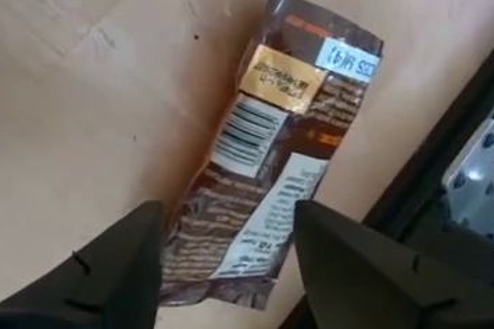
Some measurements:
what length is the packet
(Unit: cm)
=> 10.9
The packet — depth, in cm?
=> 14.0
